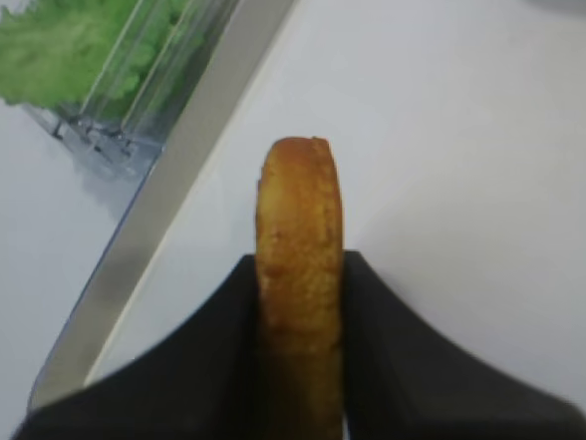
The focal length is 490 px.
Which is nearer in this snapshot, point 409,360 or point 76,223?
point 409,360

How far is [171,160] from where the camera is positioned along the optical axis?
0.828ft

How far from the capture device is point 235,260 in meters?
0.249

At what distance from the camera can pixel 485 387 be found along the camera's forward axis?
6.4 centimetres

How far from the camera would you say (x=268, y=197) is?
10.7cm

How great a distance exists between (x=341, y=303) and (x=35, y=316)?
284mm

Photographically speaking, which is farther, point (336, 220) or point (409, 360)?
point (336, 220)

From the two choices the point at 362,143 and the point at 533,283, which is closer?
the point at 533,283

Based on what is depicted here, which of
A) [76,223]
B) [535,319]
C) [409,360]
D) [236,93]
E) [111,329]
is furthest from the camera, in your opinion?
[76,223]

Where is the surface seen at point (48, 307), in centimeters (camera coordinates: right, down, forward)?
(-15.6, 5.6, 31.8)

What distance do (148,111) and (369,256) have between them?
127mm

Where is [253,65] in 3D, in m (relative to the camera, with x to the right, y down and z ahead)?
(-0.021, -0.081, 0.251)

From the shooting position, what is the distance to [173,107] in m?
0.249

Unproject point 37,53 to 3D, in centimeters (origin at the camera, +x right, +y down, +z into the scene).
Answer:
(-12.7, -8.3, 24.2)

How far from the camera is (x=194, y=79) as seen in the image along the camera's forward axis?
0.244 meters

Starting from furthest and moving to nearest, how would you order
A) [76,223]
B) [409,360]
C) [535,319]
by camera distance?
[76,223] > [535,319] > [409,360]

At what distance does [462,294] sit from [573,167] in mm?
63

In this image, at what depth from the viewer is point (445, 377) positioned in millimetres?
67

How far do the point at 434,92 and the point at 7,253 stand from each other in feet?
0.990

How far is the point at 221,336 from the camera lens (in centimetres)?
8.0

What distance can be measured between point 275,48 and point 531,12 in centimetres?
11.9

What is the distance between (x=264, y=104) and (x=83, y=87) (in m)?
0.086

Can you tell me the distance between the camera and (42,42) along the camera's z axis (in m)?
0.249
